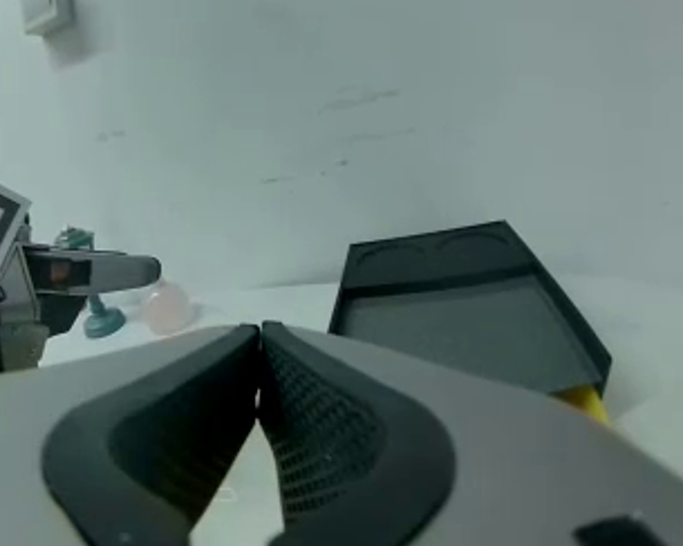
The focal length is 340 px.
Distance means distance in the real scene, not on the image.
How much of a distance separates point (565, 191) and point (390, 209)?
291 mm

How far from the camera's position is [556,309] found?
0.962 feet

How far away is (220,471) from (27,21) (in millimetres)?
695

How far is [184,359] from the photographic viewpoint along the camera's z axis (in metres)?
0.09

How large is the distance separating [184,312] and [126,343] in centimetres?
10.6

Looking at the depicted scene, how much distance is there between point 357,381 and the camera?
8.4 cm

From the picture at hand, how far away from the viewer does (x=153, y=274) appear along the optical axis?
0.882ft

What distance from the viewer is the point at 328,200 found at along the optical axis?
0.50 m

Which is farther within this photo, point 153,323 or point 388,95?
point 153,323

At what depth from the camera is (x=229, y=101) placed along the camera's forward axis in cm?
43.0

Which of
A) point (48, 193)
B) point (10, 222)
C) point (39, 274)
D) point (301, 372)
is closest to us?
point (301, 372)

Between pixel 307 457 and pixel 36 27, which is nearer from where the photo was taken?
pixel 307 457

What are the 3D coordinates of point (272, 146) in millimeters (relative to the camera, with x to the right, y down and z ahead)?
(-100, -183, 464)

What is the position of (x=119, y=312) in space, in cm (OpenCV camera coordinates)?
(-37.1, 8.9, 52.2)

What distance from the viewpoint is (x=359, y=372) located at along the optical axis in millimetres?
88

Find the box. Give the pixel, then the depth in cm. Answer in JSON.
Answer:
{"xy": [469, 292], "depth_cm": 35.0}

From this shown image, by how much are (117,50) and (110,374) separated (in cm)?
56.7

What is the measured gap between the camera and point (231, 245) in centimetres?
53.5
